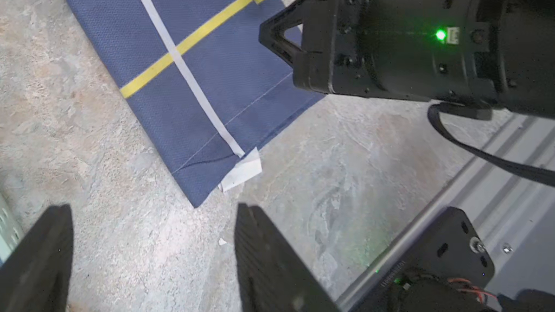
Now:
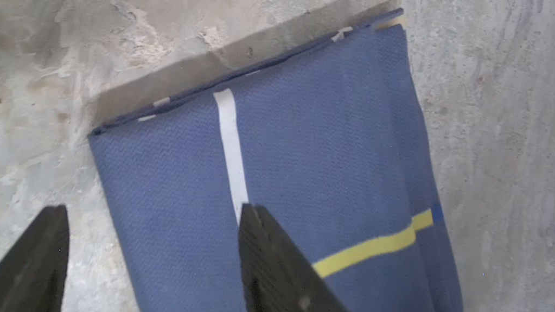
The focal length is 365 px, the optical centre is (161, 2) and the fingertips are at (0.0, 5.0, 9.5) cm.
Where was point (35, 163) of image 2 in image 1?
[39, 3]
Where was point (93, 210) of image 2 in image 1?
[73, 25]
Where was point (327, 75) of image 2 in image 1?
out of view
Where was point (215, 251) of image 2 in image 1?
[134, 21]
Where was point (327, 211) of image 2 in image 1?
out of view
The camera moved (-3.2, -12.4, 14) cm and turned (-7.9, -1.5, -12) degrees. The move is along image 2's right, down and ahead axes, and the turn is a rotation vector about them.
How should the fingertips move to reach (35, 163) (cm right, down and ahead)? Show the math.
Match in image 1: (39, 3)
Lens distortion: small
Corrected for the turn = (39, 3) rotated by (7.9, 1.5, 12) degrees = (56, -72)
Parallax in y = -72 - 163 = -235 px
Pixels from centre = -72 - 2 = -74 px
Depth = (focal length * move down - pixels from centre * move ahead) / parallax = (365 * (-12.4) - (-74) * 14) / (-235) = (-4526 - (-1036)) / (-235) = -3490 / (-235) = 14.9 cm
Right of the camera ~ -5.2 cm
Down from the camera ~ 6.1 cm
Offset = (right, down, depth) - fingertips = (-5.2, 6.1, 14.9) - (0.0, 5.0, 9.5) = (-5.2, 1.1, 5.4) cm
Between the fingers? no
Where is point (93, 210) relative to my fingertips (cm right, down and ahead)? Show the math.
Match in image 1: (73, 25)
Lens distortion: small
Corrected for the turn = (73, 25) rotated by (7.9, 1.5, 12) degrees = (85, -43)
Parallax in y = -43 - 210 = -253 px
Pixels from centre = -43 - 2 = -45 px
Depth = (focal length * move down - pixels from centre * move ahead) / parallax = (365 * (-12.4) - (-45) * 14) / (-253) = (-4526 - (-630)) / (-253) = -3896 / (-253) = 15.4 cm
Right of the camera ~ -2.9 cm
Down from the camera ~ 8.2 cm
Offset = (right, down, depth) - fingertips = (-2.9, 8.2, 15.4) - (0.0, 5.0, 9.5) = (-2.9, 3.2, 5.9) cm
Between the fingers? no
